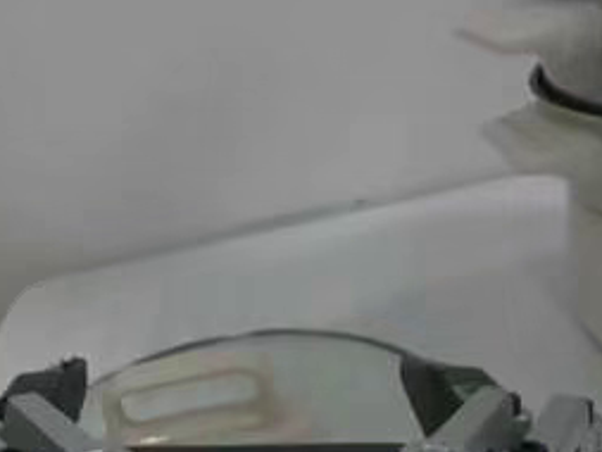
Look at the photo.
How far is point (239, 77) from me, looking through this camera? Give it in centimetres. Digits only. 69.7
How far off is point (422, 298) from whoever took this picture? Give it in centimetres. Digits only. 55.9
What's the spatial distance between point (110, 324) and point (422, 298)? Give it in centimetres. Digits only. 23.7
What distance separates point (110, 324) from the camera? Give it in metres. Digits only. 0.601
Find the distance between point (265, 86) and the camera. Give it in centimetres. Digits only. 70.2
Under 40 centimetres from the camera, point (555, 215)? No.
